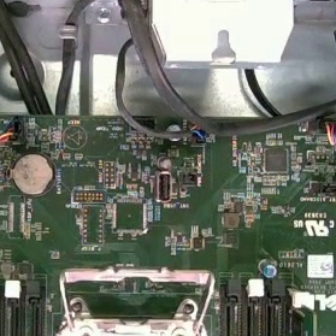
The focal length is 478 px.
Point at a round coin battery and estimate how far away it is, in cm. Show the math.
Position in the image: (31, 173)
Edges: (32, 153), (32, 197)
Size in pixels = 197 − 153 = 44 px
Physical size ≈ 2.2 cm
Depth = focal length × physical size ÷ size in pixels = 478 × 2.2 ÷ 44 = 23.9 cm
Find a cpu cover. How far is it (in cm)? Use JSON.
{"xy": [101, 276], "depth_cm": 24.0}
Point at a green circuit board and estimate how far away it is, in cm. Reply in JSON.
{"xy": [210, 211], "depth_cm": 24.1}
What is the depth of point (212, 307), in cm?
23.8
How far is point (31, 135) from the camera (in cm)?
24.4
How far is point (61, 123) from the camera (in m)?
0.244
